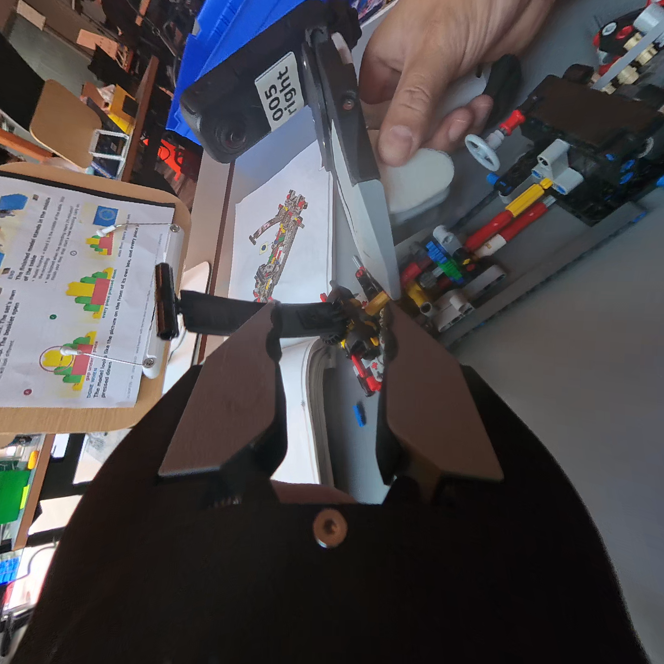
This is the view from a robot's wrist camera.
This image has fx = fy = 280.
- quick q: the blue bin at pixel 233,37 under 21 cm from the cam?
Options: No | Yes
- No
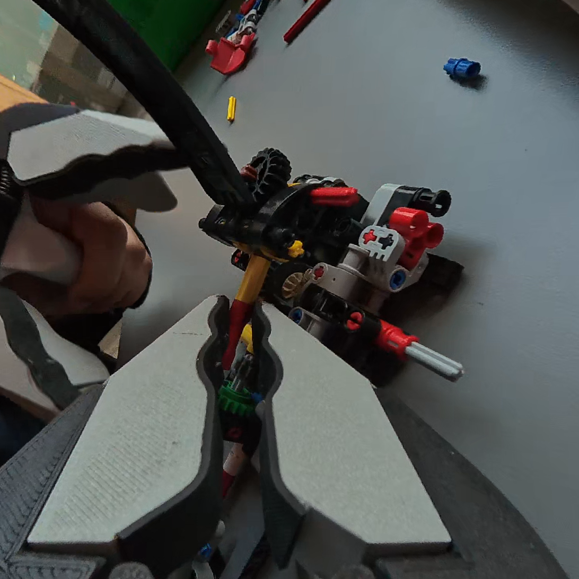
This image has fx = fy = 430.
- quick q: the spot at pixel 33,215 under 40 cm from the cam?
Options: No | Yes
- Yes
